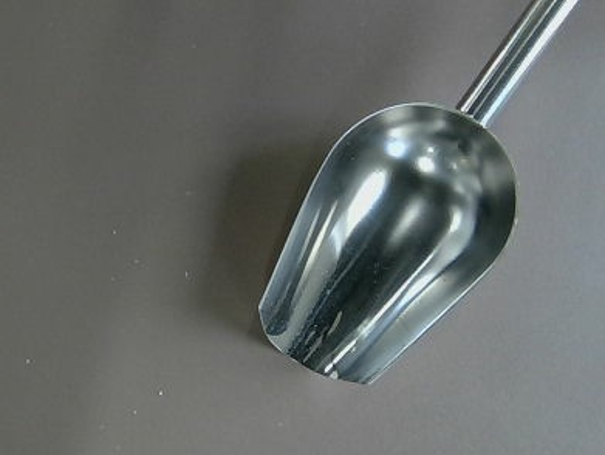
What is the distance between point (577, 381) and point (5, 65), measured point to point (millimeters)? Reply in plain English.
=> The estimated distance from point (5, 65) to point (577, 381) is 346 millimetres.
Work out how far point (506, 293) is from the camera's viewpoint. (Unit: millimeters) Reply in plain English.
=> The range from the camera to point (506, 293) is 395 millimetres.
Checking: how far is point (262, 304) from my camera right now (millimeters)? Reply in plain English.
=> By my estimate, point (262, 304) is 359 millimetres from the camera.
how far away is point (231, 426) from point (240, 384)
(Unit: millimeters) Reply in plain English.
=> The distance separating point (240, 384) and point (231, 426) is roughly 22 millimetres.
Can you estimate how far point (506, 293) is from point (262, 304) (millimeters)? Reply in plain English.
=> The straight-line distance between point (262, 304) and point (506, 293) is 134 millimetres.
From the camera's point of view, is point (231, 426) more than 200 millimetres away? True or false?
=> True.
